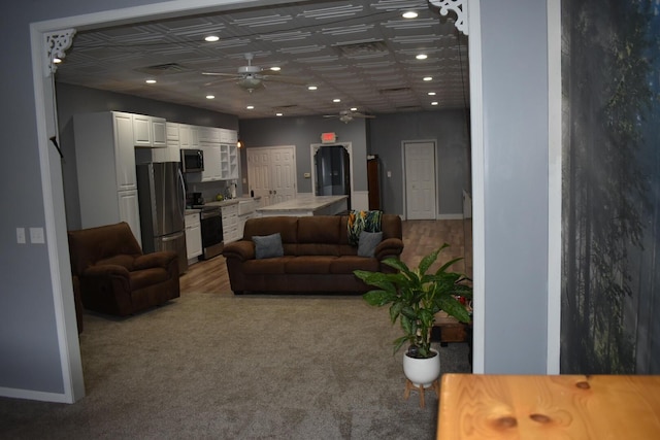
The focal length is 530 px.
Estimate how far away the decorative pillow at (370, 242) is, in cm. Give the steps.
Edges: (369, 232), (369, 257)
Real size ≈ 29.5 cm
Size in the image = 257 − 232 = 25 px
Distance = focal length × real size / size in the image = 530 × 29.5 / 25 = 625.4 cm
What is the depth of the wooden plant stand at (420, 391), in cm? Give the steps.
Edges: (403, 393), (439, 393)
Real size ≈ 22.4 cm
Size in the image = 439 − 403 = 36 px
Distance = focal length × real size / size in the image = 530 × 22.4 / 36 = 329.8 cm
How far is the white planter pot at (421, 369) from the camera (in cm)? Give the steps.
Edges: (431, 349), (431, 385)
Real size ≈ 21.9 cm
Size in the image = 385 − 349 = 36 px
Distance = focal length × real size / size in the image = 530 × 21.9 / 36 = 322.4 cm
